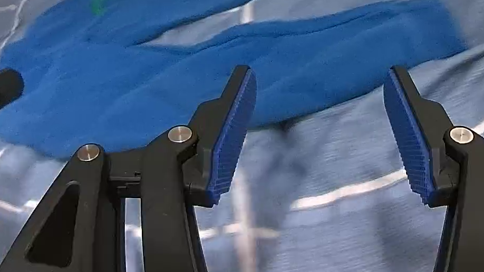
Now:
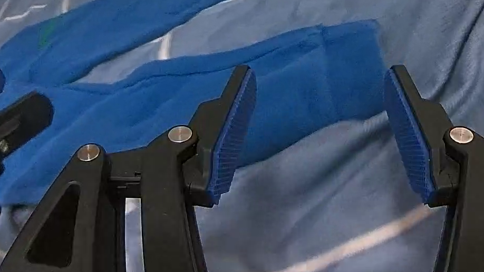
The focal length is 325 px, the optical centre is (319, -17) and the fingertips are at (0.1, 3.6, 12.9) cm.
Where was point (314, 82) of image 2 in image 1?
[407, 35]
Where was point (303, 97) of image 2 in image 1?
[401, 45]
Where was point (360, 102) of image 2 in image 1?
[444, 48]
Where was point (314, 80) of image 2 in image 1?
[409, 34]
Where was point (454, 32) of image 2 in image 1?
out of view
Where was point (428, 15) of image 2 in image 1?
out of view
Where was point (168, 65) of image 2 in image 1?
[258, 28]
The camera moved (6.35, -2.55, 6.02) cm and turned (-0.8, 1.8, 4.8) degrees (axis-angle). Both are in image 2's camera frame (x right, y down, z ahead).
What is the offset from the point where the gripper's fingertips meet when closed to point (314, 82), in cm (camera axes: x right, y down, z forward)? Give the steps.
Match in image 1: (407, 35)
Lens distortion: small
Without the rotation = (407, 35) rotated by (0.8, -1.8, -4.8) degrees = (400, 23)
Disparity in x = 400 - 314 = 86 px
Pixels from centre = 400 - 319 = 81 px
Depth = (focal length * move right - pixels from centre * move ahead) / disparity = (325 * 6.35 - 81 * 6.02) / 86 = (2063.75 - 487.62) / 86 = 1576.13 / 86 = 18.3 cm
Right of the camera = (x - centre x) * depth / focal length = (314 - 319) * 18.3 / 325 = -0.3 cm
Down from the camera = (y - centre y) * depth / focal length = (82 - (-17)) * 18.3 / 325 = 5.6 cm
From the fingertips = (right, down, depth) - fingertips = (-0.3, 5.6, 18.3) - (0.1, 3.6, 12.9) = (-0.4, 2.0, 5.4) cm
Between the fingers? no
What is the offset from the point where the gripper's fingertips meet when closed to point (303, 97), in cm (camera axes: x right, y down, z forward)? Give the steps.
Match in image 1: (401, 45)
Lens distortion: small
Without the rotation = (401, 45) rotated by (0.8, -1.8, -4.8) degrees = (395, 33)
Disparity in x = 395 - 303 = 92 px
Pixels from centre = 395 - 319 = 76 px
Depth = (focal length * move right - pixels from centre * move ahead) / disparity = (325 * 6.35 - 76 * 6.02) / 92 = (2063.75 - 457.52) / 92 = 1606.23 / 92 = 17.5 cm
Right of the camera ≈ -0.9 cm
Down from the camera ≈ 6.4 cm
From the fingertips = (right, down, depth) - fingertips = (-0.9, 6.4, 17.5) - (0.1, 3.6, 12.9) = (-1.0, 2.8, 4.6) cm
Between the fingers? no
